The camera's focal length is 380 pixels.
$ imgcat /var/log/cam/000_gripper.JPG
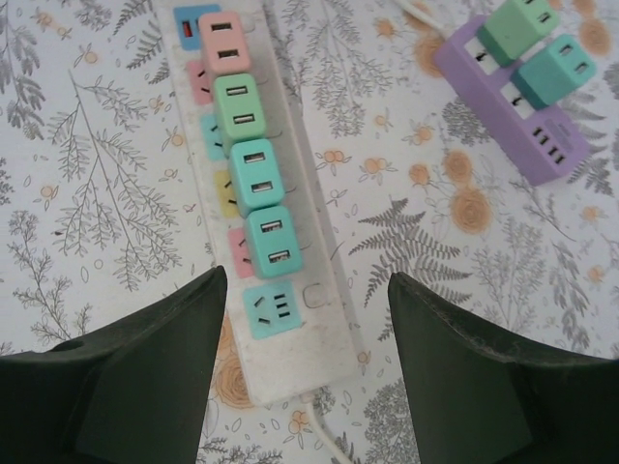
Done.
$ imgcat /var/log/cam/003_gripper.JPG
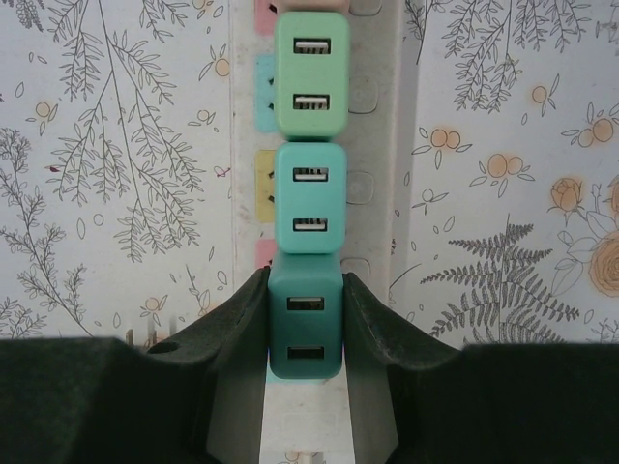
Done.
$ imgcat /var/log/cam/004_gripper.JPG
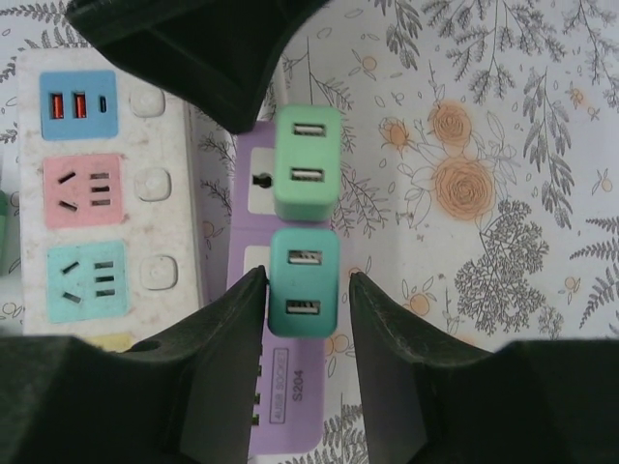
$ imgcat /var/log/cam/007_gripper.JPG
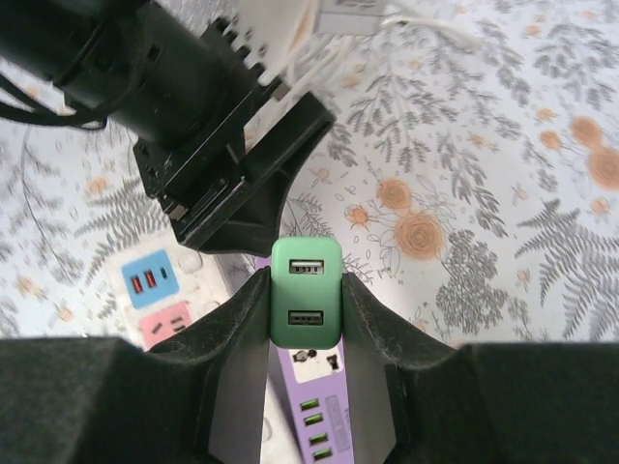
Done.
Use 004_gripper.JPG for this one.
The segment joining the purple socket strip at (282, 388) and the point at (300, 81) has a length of 0.17 m.
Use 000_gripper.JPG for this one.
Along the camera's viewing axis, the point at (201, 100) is 0.27 m out.
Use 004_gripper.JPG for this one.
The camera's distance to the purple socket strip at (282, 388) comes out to 0.18 m.
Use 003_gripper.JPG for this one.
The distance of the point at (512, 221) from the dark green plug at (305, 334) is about 0.15 m.
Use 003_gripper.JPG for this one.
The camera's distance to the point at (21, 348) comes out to 0.03 m.
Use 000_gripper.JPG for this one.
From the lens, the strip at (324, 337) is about 0.26 m away.
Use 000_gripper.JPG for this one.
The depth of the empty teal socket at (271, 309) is 0.26 m.
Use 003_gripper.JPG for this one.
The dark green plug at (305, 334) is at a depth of 0.13 m.
